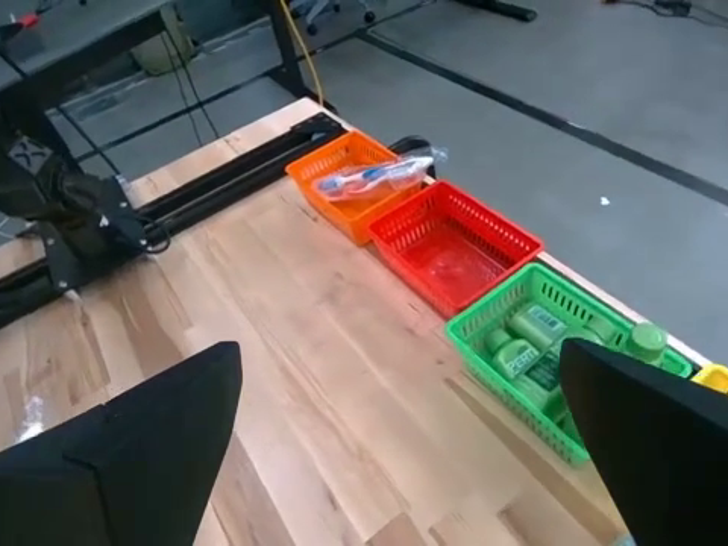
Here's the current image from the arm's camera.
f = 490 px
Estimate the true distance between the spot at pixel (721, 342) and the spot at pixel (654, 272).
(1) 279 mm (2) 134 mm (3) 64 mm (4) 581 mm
(1)
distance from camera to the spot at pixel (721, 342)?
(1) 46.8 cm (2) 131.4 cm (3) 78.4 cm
(2)
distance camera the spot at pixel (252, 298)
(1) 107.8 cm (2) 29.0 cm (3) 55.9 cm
(3)
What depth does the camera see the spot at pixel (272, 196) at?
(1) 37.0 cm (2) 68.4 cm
(2)
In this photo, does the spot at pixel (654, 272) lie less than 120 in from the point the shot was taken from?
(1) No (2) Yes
(2)
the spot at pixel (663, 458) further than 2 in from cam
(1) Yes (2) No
(1)
